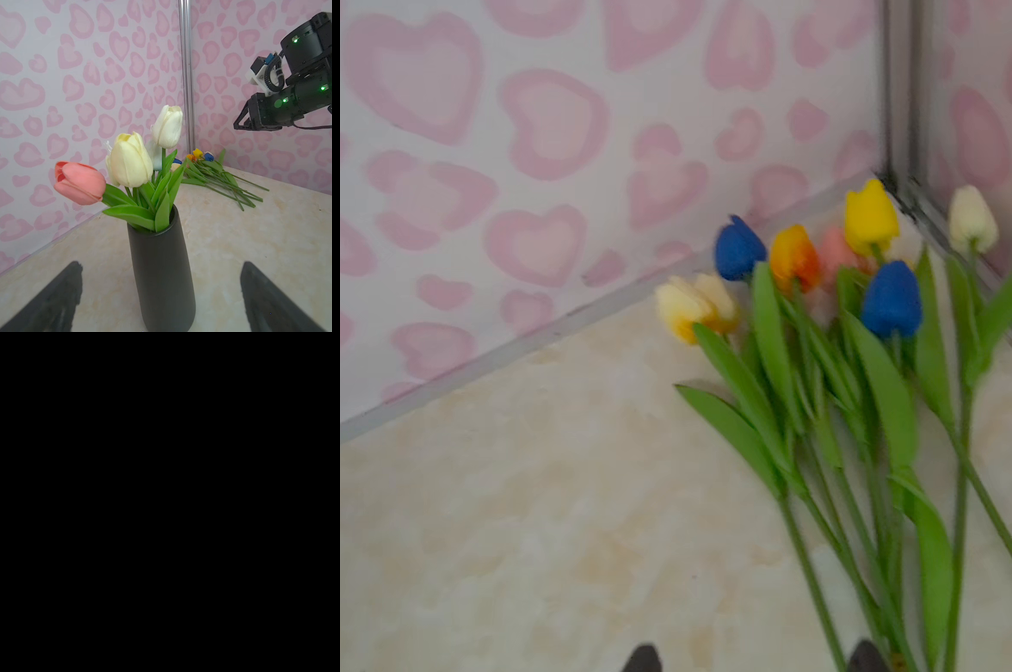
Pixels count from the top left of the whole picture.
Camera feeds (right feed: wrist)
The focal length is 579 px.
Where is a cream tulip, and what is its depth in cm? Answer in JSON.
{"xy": [970, 220], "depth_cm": 39.9}
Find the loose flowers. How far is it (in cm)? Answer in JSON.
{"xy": [829, 379], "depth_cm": 34.0}
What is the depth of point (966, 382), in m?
0.35
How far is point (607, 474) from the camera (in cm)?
37.9
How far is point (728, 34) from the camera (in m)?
0.38
